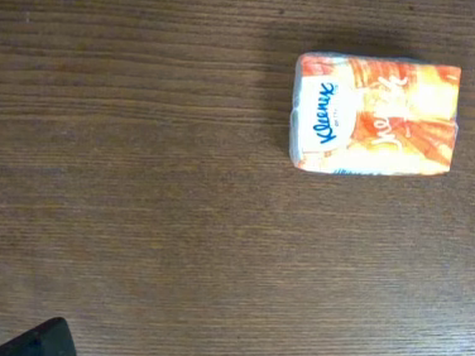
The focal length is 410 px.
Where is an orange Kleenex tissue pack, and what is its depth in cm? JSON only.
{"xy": [374, 125], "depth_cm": 18.9}
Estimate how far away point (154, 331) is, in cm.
21.7
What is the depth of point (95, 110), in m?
0.205
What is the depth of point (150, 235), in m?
0.212
